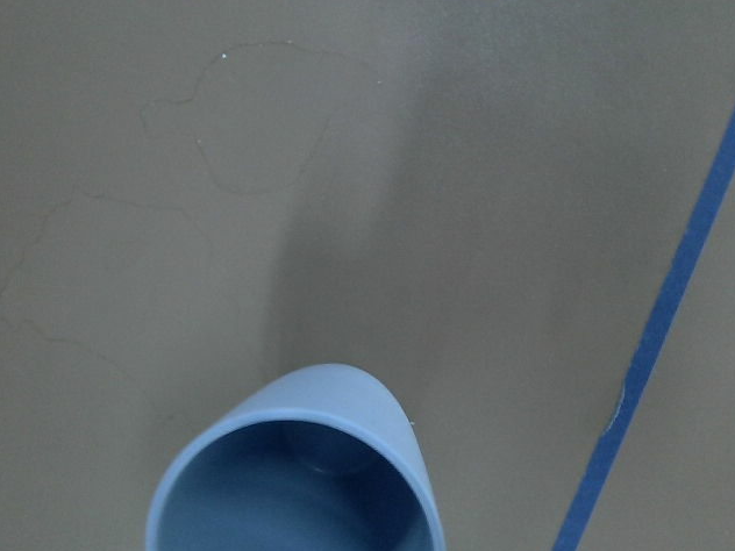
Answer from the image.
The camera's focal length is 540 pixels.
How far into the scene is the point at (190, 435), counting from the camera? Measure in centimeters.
Depth: 25.3 centimeters.
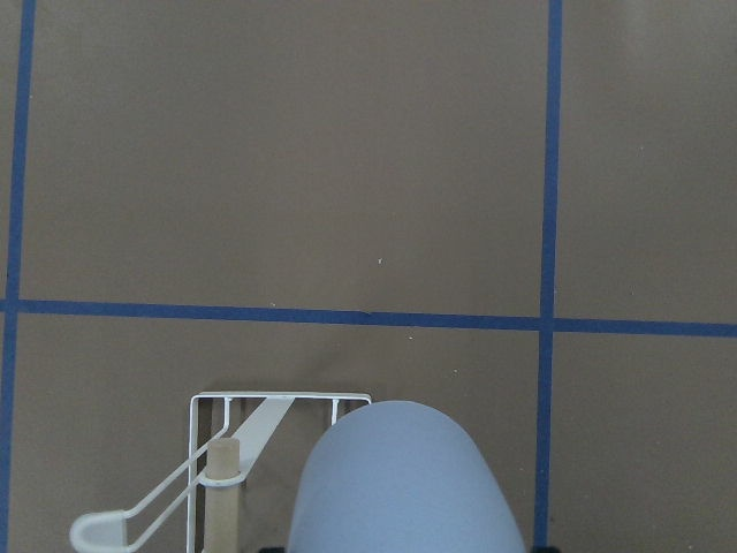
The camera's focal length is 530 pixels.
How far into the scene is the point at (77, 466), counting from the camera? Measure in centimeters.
Depth: 40.3 centimeters.
